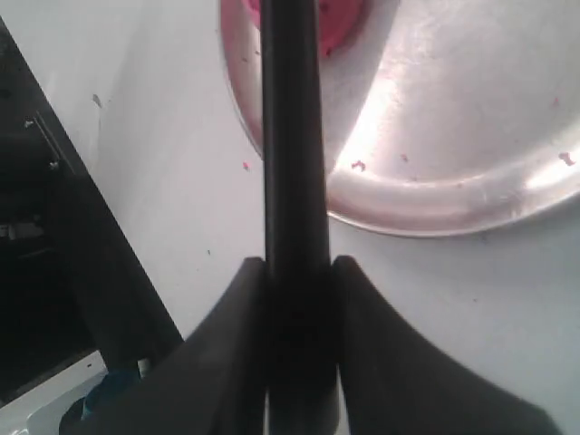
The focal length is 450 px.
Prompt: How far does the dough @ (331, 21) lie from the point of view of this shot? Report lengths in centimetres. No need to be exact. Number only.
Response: 24

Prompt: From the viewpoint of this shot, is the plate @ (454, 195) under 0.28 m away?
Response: yes

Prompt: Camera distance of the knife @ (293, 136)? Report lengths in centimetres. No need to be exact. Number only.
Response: 11

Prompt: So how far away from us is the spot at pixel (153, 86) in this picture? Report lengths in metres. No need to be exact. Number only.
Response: 0.39

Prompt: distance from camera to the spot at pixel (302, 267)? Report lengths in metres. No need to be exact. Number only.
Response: 0.11

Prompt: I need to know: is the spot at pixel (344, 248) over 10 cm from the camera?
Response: yes

